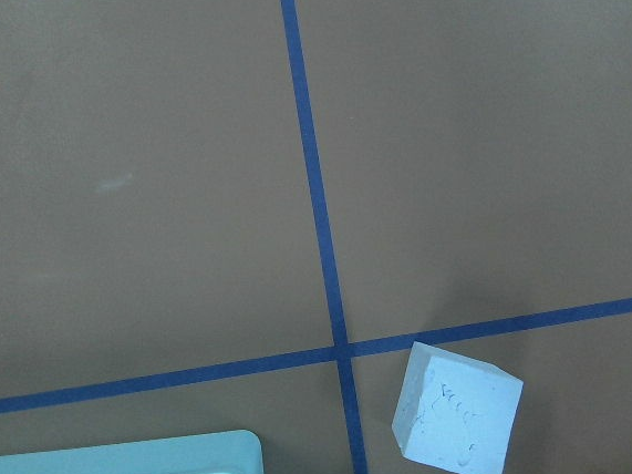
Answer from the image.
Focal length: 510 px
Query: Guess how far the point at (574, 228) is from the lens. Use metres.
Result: 0.364 metres
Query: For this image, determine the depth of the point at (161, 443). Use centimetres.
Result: 35.0 centimetres
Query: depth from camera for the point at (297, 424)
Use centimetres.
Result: 36.2 centimetres
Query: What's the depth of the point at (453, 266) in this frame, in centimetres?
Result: 36.4 centimetres
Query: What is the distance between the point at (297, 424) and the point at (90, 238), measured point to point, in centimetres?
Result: 19.7 centimetres
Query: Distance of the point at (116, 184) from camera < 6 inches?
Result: no
